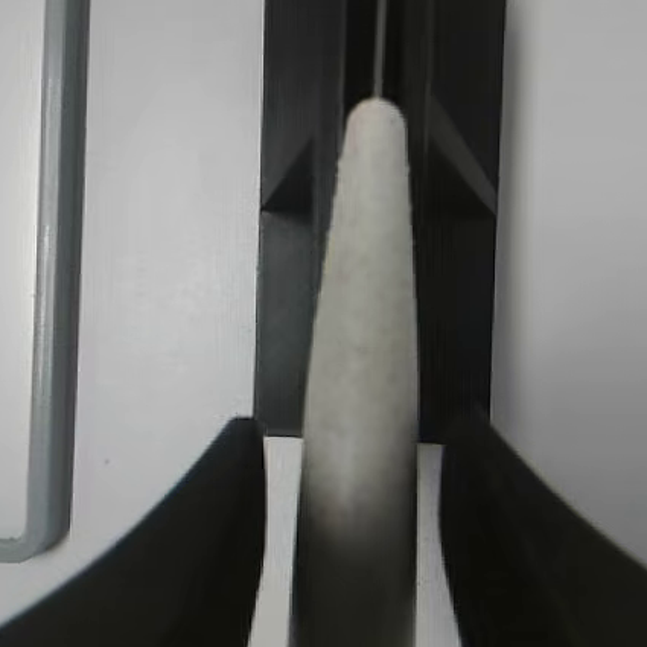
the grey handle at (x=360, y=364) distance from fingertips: 24 millimetres.
